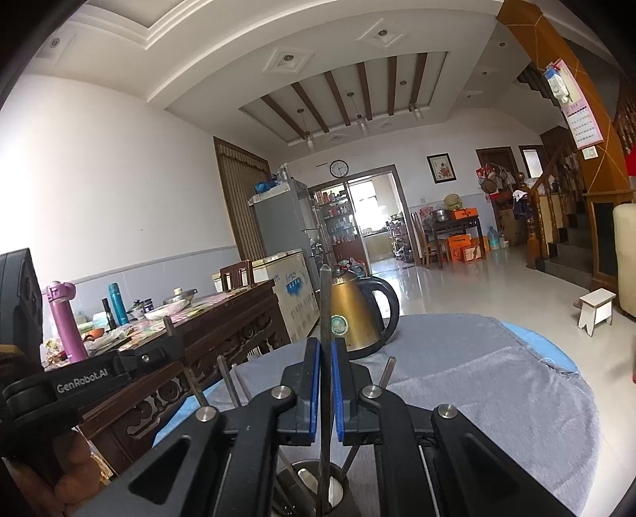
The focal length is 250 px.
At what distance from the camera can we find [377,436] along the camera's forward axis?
2.61 inches

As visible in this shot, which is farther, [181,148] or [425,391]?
[181,148]

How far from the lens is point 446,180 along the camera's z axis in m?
4.035

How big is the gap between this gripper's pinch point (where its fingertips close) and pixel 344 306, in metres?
0.463

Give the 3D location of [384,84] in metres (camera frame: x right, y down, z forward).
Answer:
(0.853, -2.672, 2.456)

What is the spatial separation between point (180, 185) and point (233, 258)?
3.269 feet

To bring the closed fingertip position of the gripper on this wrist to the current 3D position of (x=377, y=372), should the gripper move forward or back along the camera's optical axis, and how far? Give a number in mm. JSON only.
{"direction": "forward", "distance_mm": 369}

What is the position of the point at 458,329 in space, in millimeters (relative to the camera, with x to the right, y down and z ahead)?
(359, 129, 562)

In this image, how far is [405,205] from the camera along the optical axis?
4.361m

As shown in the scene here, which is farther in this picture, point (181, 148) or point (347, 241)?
point (347, 241)

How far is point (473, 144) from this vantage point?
367.9 cm

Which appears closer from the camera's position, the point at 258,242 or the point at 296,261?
the point at 296,261

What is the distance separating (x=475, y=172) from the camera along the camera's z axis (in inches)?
150.95

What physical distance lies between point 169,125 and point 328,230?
11.627 feet

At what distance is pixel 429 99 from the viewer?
2.901 m

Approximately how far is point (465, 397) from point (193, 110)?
3035 mm

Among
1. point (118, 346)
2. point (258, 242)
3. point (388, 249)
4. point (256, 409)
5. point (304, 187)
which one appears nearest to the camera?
point (256, 409)

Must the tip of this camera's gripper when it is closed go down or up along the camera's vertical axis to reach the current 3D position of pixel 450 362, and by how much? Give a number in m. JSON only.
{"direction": "down", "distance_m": 0.135}

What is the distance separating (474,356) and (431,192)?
4546 mm

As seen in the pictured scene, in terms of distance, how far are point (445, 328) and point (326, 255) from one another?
3.316 metres

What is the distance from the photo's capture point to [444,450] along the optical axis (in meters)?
0.051

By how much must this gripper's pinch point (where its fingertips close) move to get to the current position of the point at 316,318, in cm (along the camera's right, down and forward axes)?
(-6.9, 41.9, 275.7)

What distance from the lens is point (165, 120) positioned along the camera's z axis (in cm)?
165.7

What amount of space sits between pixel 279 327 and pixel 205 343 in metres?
0.478

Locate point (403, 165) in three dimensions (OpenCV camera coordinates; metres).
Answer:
(1.569, -2.234, 4.185)

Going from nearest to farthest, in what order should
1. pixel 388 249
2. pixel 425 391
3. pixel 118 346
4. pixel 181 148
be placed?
pixel 425 391 → pixel 118 346 → pixel 181 148 → pixel 388 249

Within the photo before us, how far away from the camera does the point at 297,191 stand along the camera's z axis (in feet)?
10.064
